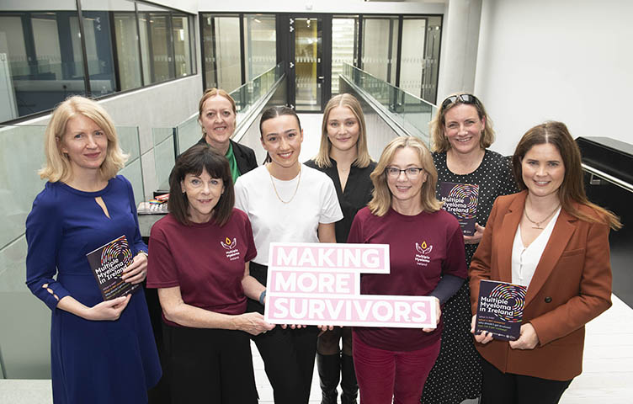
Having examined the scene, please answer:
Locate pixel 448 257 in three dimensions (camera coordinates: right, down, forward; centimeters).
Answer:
(59, 25, 209)

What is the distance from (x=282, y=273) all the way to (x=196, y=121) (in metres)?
2.84

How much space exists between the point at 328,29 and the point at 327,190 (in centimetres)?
1400

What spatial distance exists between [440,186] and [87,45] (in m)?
6.93

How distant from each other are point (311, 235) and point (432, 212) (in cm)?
58

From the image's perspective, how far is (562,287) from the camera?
194cm

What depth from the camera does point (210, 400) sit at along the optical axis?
6.67 ft

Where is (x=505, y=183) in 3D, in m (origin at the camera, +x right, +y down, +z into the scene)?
(0.98, -0.10, 2.41)

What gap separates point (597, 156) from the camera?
14.4 feet

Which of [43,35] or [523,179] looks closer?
[523,179]

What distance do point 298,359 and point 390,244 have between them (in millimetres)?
723

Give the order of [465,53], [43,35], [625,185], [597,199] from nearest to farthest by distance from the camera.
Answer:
[625,185]
[597,199]
[43,35]
[465,53]

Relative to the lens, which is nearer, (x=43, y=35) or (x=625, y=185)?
(x=625, y=185)

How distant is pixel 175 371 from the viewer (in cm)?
200

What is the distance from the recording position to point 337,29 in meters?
15.2

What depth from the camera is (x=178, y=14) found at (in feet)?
42.4

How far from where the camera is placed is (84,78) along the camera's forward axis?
23.6ft

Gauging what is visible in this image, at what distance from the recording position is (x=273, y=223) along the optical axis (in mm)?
2189

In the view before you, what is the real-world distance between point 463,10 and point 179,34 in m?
7.69

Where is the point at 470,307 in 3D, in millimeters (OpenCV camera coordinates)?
(840, 578, 2547)

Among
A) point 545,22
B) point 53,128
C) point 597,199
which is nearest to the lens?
point 53,128

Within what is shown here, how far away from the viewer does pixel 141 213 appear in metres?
2.83

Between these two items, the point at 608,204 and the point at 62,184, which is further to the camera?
the point at 608,204
